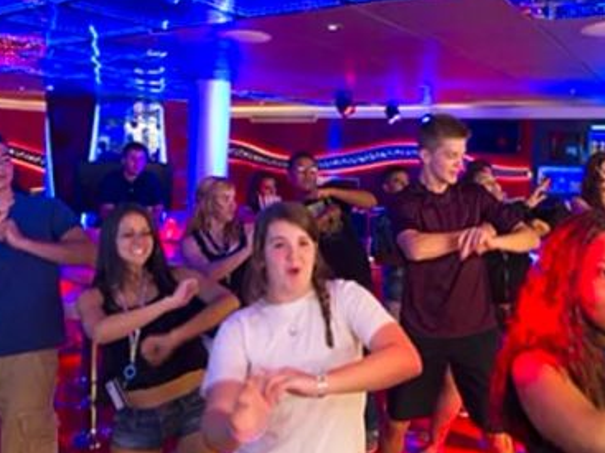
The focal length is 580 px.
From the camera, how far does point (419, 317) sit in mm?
2668

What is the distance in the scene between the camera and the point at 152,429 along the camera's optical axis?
2.27 m

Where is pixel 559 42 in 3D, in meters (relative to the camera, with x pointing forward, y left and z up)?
(4.36, -2.03, 1.45)

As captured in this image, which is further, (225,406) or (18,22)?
(18,22)

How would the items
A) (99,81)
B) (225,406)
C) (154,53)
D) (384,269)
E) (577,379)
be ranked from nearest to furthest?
(577,379) → (225,406) → (384,269) → (154,53) → (99,81)

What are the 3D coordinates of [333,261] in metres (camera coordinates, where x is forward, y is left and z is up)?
(3.27, -0.18, -0.18)

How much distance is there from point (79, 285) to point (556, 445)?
566 cm

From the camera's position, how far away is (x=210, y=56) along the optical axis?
18.4 feet

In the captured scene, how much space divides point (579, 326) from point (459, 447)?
8.97 feet

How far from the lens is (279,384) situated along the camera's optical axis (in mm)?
1358

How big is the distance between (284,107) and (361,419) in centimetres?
1066

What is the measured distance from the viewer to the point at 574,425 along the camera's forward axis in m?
1.07

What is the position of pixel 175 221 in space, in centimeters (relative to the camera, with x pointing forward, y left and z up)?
(774, 163, 9)

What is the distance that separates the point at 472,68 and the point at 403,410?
3973 millimetres

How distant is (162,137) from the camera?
1144 cm

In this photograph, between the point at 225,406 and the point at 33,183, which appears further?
the point at 33,183

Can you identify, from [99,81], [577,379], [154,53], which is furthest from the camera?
[99,81]

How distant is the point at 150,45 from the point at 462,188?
3.58 meters

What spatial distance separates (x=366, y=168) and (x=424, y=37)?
7.58m

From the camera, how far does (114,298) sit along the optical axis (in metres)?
2.38

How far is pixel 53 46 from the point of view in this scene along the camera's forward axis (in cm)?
557

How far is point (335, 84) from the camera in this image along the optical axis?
726cm
